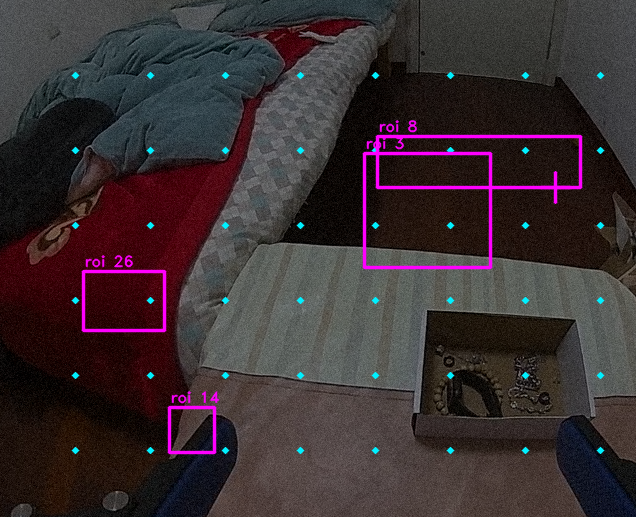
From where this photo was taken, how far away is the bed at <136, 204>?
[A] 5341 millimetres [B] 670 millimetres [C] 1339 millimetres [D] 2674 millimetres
[B] 670 millimetres
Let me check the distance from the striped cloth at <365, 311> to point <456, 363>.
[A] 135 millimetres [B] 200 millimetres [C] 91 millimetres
[A] 135 millimetres
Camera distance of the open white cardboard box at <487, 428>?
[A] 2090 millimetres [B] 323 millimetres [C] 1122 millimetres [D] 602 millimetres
[B] 323 millimetres
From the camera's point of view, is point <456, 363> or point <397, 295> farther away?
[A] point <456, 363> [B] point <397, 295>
[B] point <397, 295>
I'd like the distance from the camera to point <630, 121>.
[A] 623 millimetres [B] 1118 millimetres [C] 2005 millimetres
[B] 1118 millimetres
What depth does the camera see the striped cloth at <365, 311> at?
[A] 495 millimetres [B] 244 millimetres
[A] 495 millimetres
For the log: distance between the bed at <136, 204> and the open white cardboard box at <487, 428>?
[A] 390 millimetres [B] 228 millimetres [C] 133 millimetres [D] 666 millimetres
[D] 666 millimetres
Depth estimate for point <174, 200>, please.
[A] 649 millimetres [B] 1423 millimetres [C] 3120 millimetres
[A] 649 millimetres
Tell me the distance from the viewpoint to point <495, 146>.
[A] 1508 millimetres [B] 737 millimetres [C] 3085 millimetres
[A] 1508 millimetres
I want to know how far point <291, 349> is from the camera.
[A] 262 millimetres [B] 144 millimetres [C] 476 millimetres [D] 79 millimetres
[C] 476 millimetres
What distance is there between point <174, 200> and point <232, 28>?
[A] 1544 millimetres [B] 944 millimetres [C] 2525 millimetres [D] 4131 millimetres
[A] 1544 millimetres
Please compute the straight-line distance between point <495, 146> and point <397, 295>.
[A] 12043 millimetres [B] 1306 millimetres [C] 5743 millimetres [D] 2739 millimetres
[B] 1306 millimetres
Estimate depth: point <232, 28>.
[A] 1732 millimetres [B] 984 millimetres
[A] 1732 millimetres
